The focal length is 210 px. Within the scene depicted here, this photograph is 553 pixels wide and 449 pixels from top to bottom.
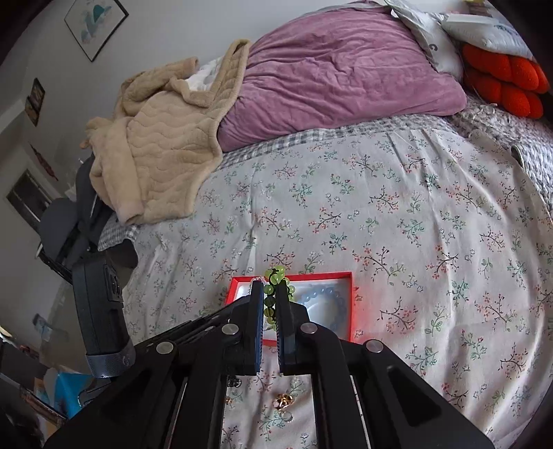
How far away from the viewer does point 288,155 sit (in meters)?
0.480

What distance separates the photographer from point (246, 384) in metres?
0.258

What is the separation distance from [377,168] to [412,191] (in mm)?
81

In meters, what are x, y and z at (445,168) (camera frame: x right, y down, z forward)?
(0.320, -0.119, 0.278)

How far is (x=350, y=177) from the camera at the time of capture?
0.374 metres

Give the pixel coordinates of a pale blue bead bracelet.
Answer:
[339,303]

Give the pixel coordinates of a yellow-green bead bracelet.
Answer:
[274,274]

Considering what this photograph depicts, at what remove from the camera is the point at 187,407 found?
0.039 metres

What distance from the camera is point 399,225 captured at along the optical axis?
0.978ft

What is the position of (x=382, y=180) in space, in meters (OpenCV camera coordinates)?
(0.204, -0.096, 0.343)

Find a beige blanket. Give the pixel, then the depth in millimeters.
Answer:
[155, 145], 706 millimeters

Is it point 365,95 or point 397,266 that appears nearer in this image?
point 397,266

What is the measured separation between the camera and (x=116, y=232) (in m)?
0.865

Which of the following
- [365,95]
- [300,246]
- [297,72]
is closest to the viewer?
[300,246]

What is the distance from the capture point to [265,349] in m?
0.285

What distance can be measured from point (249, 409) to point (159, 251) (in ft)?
1.720

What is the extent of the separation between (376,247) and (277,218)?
0.648 feet

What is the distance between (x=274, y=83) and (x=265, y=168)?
30.6 cm

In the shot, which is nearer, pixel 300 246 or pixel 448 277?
pixel 448 277

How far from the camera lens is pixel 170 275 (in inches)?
19.79
